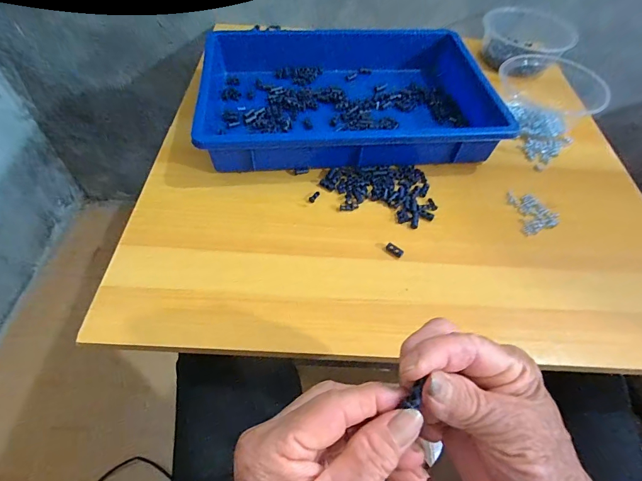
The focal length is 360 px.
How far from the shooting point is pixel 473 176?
46.2 cm

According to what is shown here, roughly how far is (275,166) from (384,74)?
0.848 feet

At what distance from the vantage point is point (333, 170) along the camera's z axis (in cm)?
44.1

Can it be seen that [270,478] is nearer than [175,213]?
Yes

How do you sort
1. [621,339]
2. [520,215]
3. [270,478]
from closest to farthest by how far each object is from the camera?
1. [270,478]
2. [621,339]
3. [520,215]

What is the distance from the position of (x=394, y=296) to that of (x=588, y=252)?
8.45 inches

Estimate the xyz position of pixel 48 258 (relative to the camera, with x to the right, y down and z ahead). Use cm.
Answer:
(-68.1, 4.5, 91.2)

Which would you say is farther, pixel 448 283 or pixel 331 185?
pixel 331 185

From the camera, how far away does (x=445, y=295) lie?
356 millimetres

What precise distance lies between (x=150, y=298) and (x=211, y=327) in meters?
0.062

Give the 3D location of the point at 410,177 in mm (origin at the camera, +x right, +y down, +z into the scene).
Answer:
(108, -77, 443)

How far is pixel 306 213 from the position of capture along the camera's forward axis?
405 millimetres

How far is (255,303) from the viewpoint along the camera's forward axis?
13.44 inches

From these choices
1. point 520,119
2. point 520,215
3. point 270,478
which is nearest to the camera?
point 270,478

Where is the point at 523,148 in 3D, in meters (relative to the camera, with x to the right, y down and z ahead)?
(0.270, -0.122, 0.486)

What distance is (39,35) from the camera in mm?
685

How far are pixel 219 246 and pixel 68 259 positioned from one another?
0.825 metres

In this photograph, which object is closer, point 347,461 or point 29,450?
point 347,461

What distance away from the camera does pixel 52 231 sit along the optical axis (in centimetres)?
91.6

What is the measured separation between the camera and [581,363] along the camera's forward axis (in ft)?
1.068

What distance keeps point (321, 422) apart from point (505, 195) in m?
0.374

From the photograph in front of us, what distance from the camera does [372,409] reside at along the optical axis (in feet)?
0.598

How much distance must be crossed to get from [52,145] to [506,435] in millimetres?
1072
